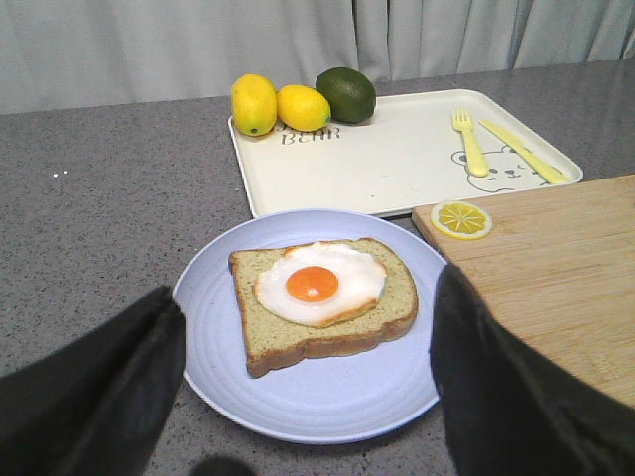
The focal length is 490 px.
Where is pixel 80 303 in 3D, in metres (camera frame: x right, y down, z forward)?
(-0.194, 0.072, 0.401)

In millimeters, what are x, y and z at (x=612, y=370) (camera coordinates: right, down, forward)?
(203, 106, 338)

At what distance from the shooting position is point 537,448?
74mm

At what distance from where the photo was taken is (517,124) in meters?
0.65

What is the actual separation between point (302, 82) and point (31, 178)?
403mm

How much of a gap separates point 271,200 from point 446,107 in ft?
1.09

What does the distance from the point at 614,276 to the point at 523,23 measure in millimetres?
554

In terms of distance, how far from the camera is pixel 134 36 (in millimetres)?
652

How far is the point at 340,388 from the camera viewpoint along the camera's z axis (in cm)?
34.0

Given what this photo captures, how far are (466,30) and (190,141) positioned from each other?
479 millimetres

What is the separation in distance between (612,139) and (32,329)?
690mm

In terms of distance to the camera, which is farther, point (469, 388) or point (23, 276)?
point (23, 276)

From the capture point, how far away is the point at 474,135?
2.100 feet

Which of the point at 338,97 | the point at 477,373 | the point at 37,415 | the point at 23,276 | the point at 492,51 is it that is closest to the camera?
the point at 37,415

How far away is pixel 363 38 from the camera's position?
0.74 m

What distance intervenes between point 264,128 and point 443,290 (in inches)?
20.83

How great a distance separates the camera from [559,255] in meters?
0.43

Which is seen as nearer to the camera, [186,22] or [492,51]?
[186,22]

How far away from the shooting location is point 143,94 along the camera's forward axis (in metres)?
0.70

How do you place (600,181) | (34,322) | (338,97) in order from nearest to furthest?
(34,322) → (600,181) → (338,97)

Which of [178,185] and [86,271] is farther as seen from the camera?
[178,185]

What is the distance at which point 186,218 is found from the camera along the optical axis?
0.49 m

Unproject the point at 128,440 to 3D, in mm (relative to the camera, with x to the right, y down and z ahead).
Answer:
(-33, 39, 85)
